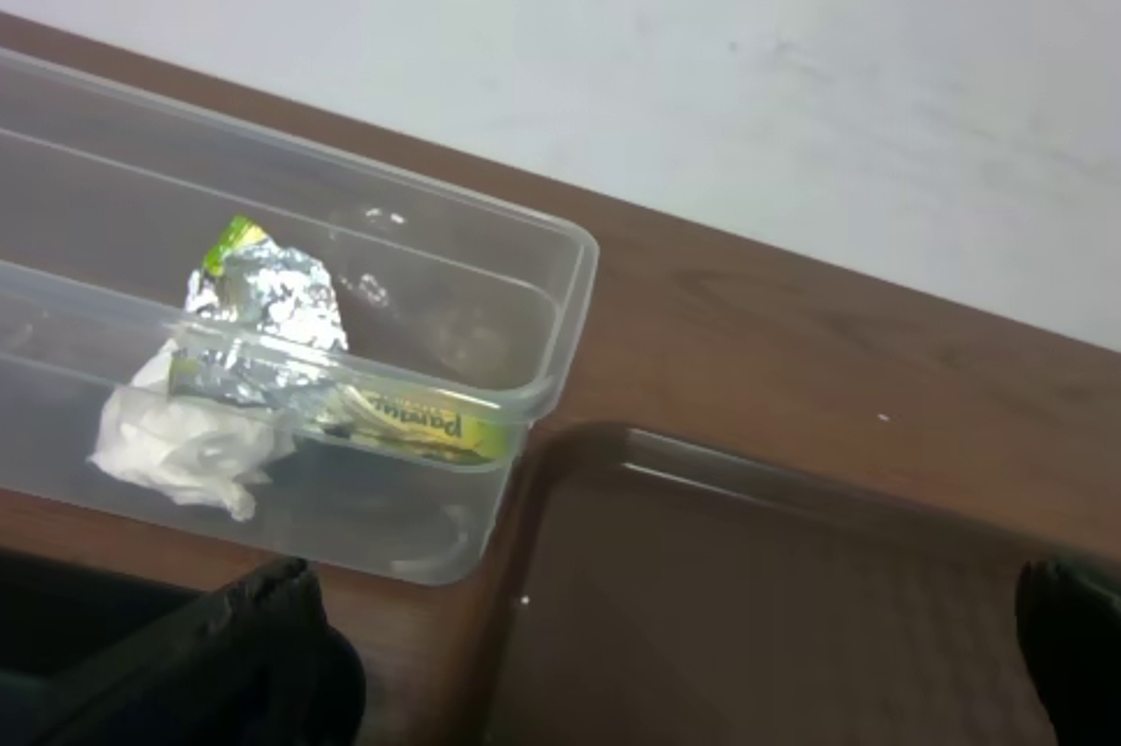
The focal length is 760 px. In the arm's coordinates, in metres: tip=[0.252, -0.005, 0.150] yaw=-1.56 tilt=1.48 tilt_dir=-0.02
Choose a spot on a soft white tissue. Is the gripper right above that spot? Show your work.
Soft white tissue: pixel (181, 445)
Spot straight below the gripper: below the picture
Error right in the picture ≈ -0.128 m
Error up in the picture ≈ 0.131 m
Picture right, in the arm's axes = (cos(yaw), sin(yaw)) = (cos(-1.56), sin(-1.56)) = (0.011, -1.000)
Picture up, in the arm's axes = (-sin(yaw), cos(yaw)) = (1.000, 0.011)
Move = error right · picture right + error up · picture up = -0.128 · (0.011, -1.000) + 0.131 · (1.000, 0.011) = (0.130, 0.129) m
New position = tip + move = (0.252, -0.005) + (0.130, 0.129) = (0.382, 0.124) m
Length of the move = √(0.130² + 0.129²) = 0.183 m
Lined up (within 0.02 m)? 0.183 ≥ 0.02, so no
